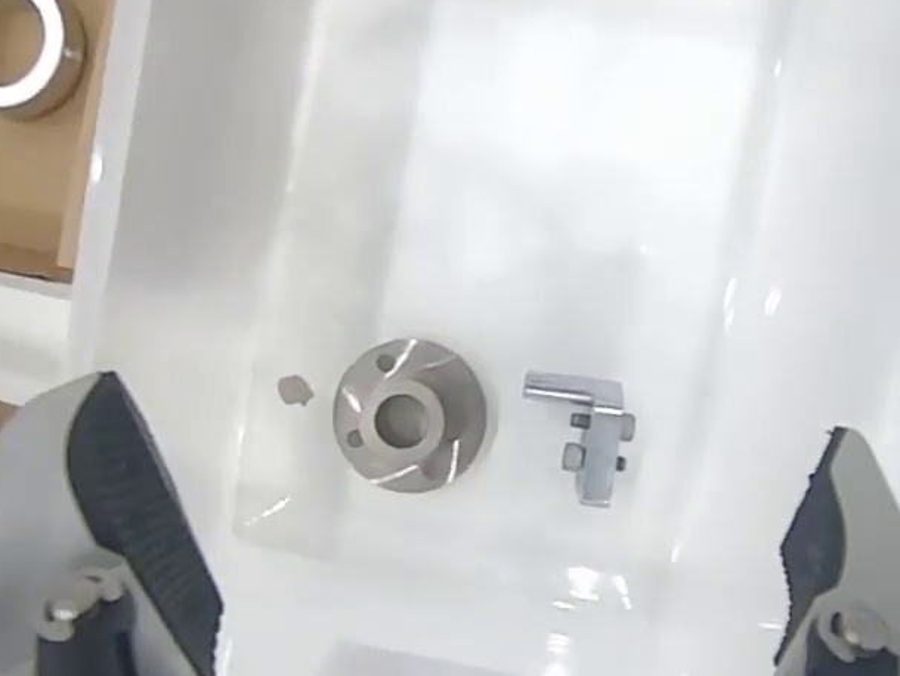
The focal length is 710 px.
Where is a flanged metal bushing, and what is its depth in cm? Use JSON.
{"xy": [408, 404], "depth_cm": 24.7}
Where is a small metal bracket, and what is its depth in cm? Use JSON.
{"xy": [605, 420], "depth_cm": 24.9}
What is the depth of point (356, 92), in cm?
25.1
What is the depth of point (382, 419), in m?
0.248
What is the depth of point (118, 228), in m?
0.177
